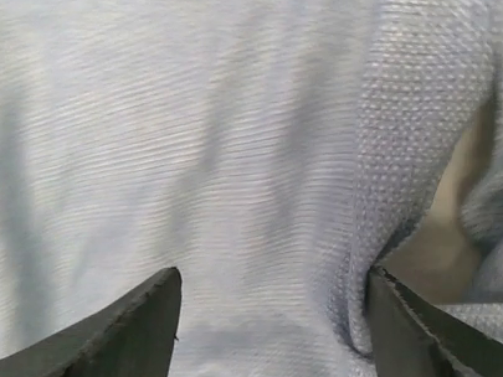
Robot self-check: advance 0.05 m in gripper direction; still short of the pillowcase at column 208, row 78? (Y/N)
Y
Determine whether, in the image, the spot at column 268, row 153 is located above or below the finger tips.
above
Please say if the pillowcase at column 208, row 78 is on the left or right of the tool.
left
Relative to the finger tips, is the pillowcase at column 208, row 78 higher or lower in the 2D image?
higher
